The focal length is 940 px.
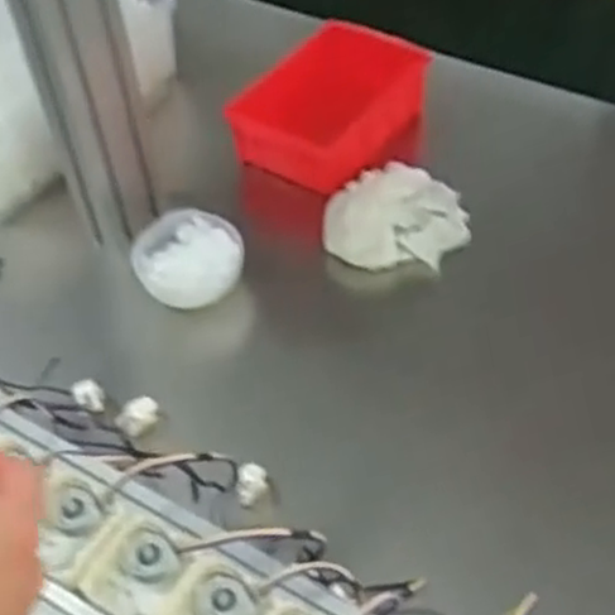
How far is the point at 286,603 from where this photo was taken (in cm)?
50.7

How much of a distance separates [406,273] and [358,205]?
78 mm

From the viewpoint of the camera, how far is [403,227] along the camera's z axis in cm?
88.8

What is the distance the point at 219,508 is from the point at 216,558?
4.84 inches

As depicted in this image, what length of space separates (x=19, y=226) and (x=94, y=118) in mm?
182

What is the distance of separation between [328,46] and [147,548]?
0.621 metres

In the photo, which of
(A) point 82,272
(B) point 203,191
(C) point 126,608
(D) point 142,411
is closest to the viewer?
(C) point 126,608

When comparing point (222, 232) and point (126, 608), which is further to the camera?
point (222, 232)

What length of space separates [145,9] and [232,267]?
394 mm

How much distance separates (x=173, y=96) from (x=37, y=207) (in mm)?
238

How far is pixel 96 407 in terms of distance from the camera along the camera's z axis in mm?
766

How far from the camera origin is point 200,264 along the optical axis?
0.849 meters

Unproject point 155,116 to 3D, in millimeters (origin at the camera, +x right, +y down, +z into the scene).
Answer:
(-179, -226, 1121)

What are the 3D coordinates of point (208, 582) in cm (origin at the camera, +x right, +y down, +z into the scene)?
(-5.4, 15.2, 52.1)

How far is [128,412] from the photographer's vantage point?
0.757m

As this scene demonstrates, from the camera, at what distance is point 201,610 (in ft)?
1.670

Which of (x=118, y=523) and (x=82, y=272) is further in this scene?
(x=82, y=272)

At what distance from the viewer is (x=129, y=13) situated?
1071mm

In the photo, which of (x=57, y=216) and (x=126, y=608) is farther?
(x=57, y=216)

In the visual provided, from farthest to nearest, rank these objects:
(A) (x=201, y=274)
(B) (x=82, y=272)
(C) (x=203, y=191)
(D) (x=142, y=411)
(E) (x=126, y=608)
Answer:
(C) (x=203, y=191)
(B) (x=82, y=272)
(A) (x=201, y=274)
(D) (x=142, y=411)
(E) (x=126, y=608)

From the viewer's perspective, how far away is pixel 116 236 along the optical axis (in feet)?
3.006

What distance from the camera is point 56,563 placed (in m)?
0.534

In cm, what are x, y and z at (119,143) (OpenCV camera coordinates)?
(-17.3, -15.1, 87.2)
